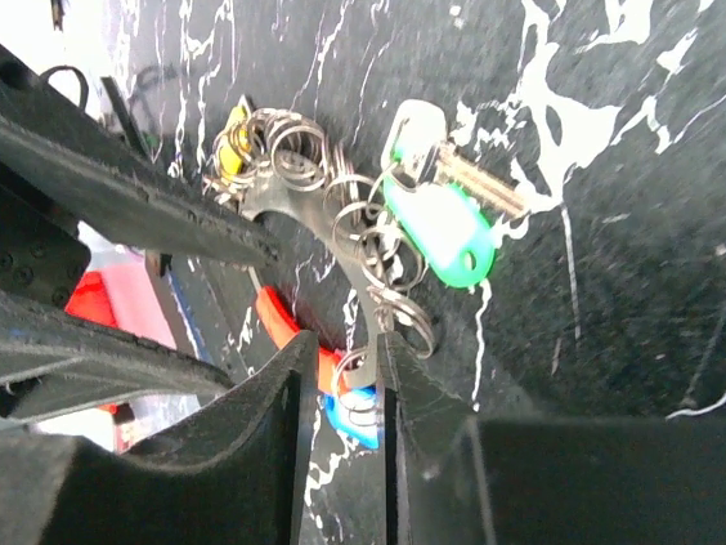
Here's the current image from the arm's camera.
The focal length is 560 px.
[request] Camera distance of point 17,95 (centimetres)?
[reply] About 14 centimetres
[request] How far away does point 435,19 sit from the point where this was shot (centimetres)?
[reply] About 15 centimetres
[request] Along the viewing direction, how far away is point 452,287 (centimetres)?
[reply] About 16 centimetres
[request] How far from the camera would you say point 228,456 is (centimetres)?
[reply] About 7 centimetres
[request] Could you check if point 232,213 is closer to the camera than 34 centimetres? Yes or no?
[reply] Yes
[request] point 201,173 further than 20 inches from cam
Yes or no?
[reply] No
